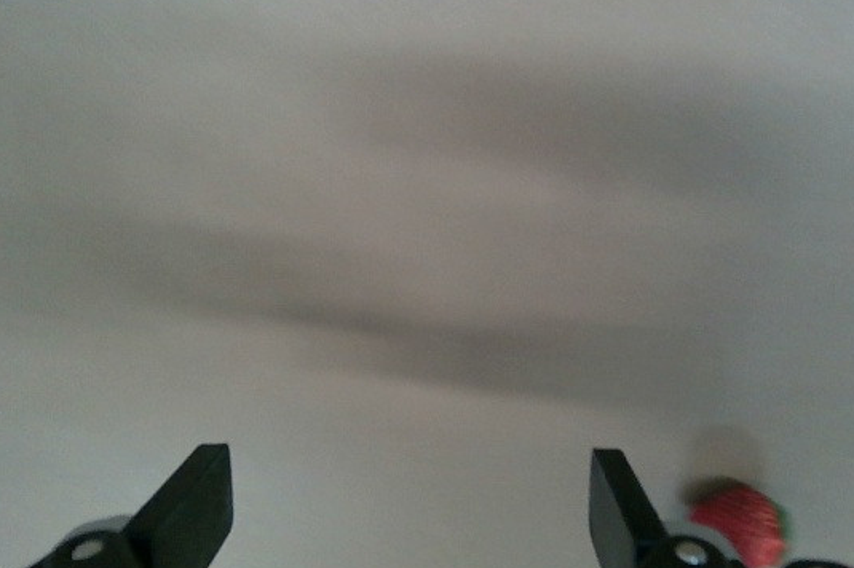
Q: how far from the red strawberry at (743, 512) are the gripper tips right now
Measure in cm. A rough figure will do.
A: 17
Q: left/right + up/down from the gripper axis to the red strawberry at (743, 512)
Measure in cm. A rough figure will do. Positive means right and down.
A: (13, 7)
